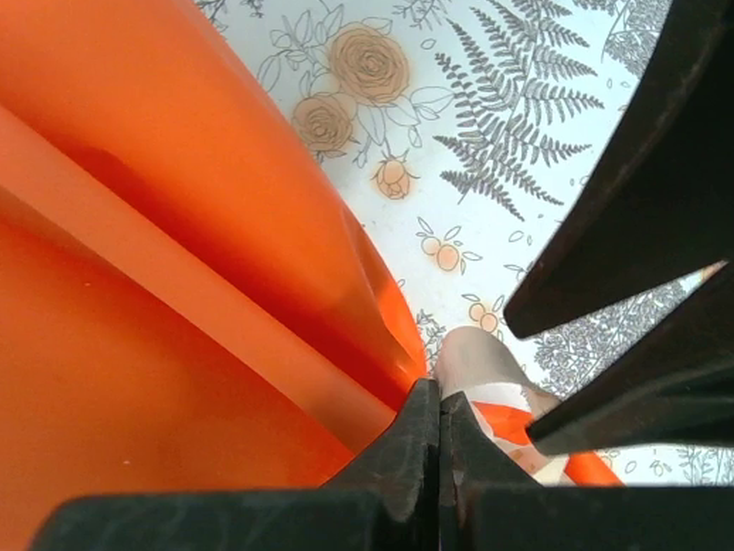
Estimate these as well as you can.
- camera to the bright orange paper located at (221,313) distance pls
Use mm. Format: JSON
- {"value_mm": 122}
- What left-right shift would put the TCP in line with the bright orange paper located at (221,313) in mm? Format: JSON Use signs: + is right.
- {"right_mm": -48}
